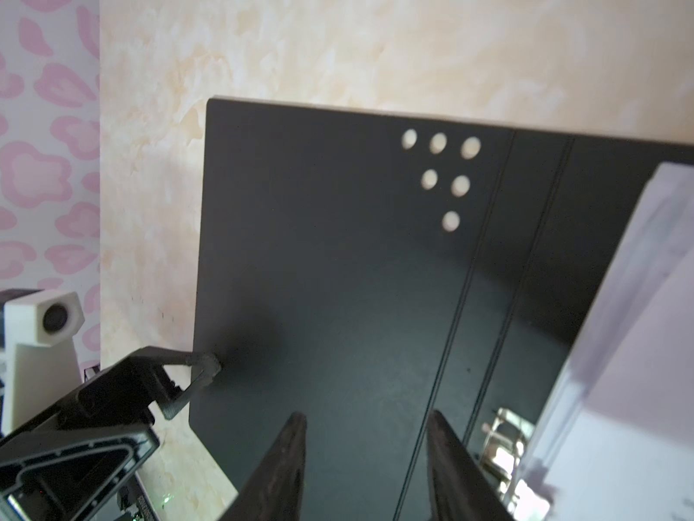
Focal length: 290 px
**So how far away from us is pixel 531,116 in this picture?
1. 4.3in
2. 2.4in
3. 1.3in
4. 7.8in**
1

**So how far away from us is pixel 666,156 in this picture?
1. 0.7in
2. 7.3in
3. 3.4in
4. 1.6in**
3

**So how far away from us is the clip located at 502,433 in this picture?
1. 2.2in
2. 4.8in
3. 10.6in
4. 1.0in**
2

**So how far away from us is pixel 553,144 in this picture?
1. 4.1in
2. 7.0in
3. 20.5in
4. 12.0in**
1

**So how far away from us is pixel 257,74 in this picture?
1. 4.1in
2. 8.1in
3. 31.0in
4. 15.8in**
2

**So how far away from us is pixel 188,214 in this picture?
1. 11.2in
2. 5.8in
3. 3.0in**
1

